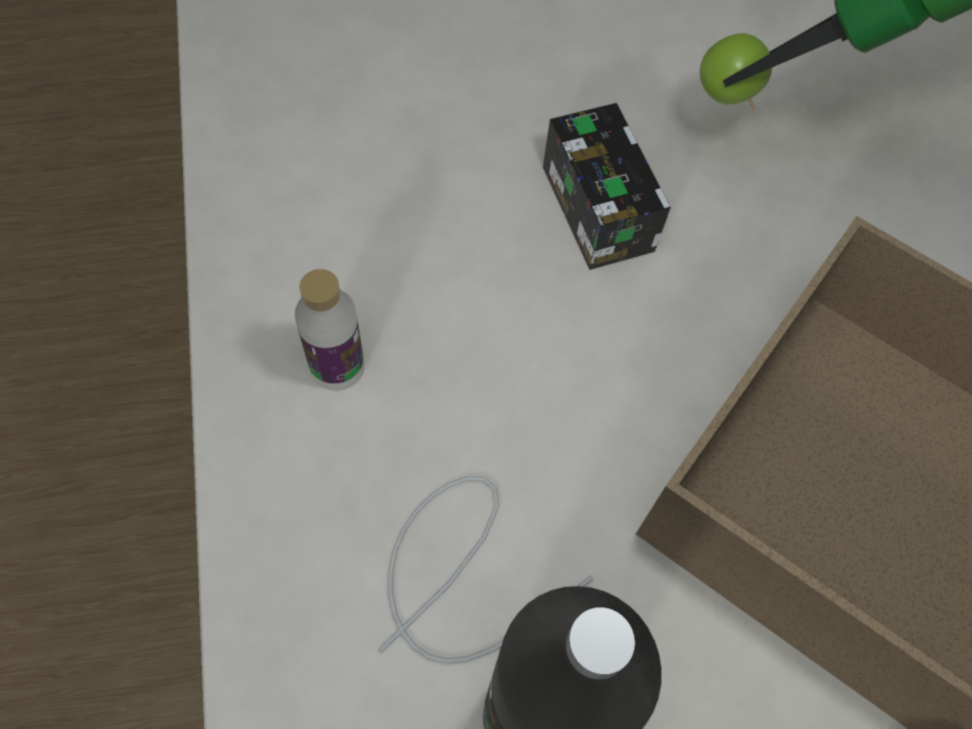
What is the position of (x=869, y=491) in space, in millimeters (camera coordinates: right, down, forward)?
(326, 108, 805)

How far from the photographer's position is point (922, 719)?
69.4cm

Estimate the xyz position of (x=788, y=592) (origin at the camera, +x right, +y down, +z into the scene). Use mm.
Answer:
(217, 163, 678)

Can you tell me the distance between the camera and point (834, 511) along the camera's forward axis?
796 millimetres

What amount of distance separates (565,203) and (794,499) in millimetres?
344

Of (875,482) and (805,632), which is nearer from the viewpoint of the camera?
(805,632)

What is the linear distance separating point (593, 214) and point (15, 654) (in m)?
1.223

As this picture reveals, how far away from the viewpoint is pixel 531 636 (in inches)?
19.31

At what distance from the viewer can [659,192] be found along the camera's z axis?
2.789ft

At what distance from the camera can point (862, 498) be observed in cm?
80.2

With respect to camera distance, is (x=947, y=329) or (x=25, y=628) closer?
(x=947, y=329)

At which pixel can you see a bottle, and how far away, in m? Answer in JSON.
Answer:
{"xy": [574, 665], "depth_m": 0.445}

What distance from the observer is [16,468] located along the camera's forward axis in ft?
5.375

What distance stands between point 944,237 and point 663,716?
545mm

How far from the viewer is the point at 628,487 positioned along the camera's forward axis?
801 millimetres

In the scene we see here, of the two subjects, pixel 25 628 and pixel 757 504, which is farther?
pixel 25 628

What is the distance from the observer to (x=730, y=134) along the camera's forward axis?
38.51 inches

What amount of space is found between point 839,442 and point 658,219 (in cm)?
25.2
